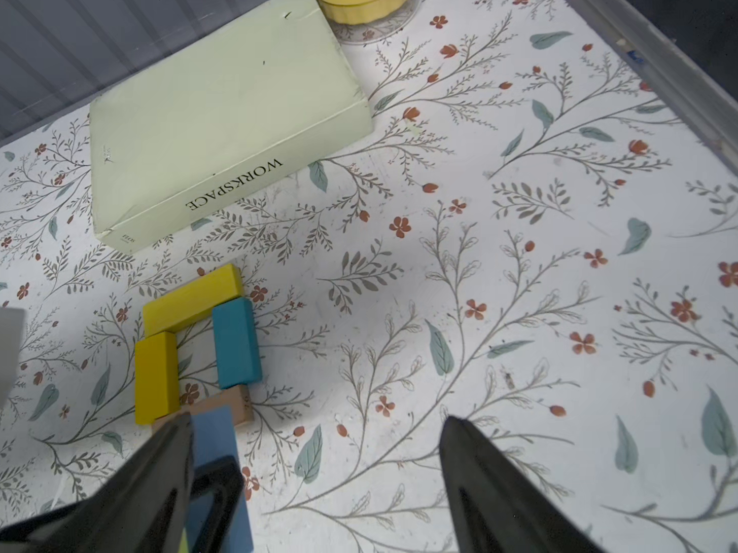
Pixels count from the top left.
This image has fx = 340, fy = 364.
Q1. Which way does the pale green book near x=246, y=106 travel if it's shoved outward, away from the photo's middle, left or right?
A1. Left

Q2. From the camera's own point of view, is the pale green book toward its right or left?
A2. Left

